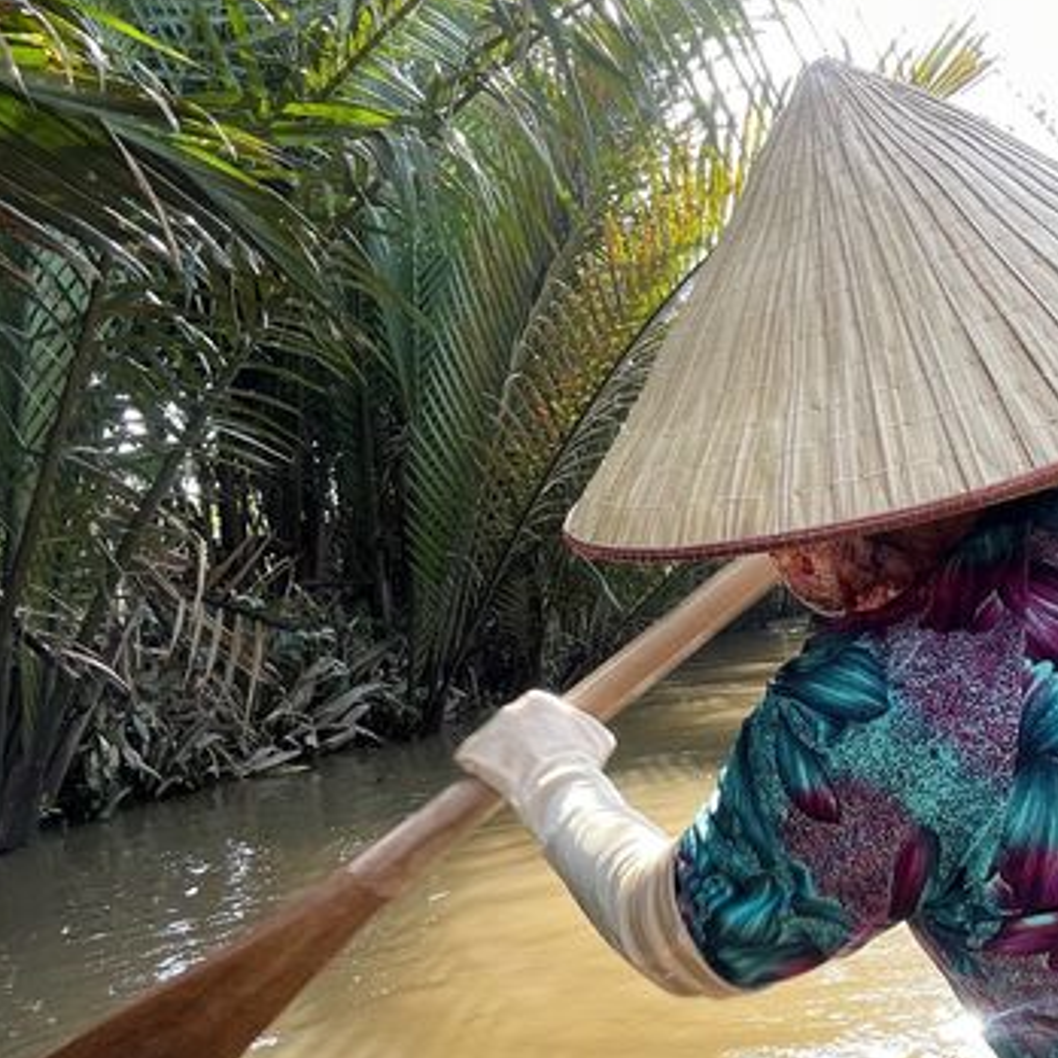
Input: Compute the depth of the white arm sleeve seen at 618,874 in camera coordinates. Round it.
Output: 48 inches
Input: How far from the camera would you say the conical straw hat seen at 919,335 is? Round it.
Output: 43 inches
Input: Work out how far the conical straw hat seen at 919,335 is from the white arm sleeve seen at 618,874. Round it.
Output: 14 inches
